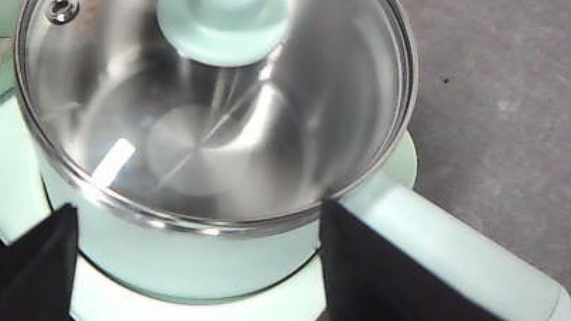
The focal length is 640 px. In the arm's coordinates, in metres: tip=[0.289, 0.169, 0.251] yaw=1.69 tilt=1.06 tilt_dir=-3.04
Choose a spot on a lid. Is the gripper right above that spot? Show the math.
Lid: pixel (216, 65)
Where the gripper would land: below the image
Gap right in the image ≈ 0.009 m
Gap up in the image ≈ 0.098 m
Image right, in the arm's axes = (cos(yaw), sin(yaw)) = (cos(1.69), sin(1.69)) = (-0.119, 0.993)
Image up, in the arm's axes = (-sin(yaw), cos(yaw)) = (-0.993, -0.119)
Move = gap right · image right + gap up · image up = 0.009 · (-0.119, 0.993) + 0.098 · (-0.993, -0.119) = (-0.098, -0.003) m
New position = tip + move = (0.289, 0.169) + (-0.098, -0.003) = (0.191, 0.166) m
Length of the move = √((-0.098)² + (-0.003)²) = 0.098 m
Lined up (within 0.02 m)? 0.098 ≥ 0.02, so no
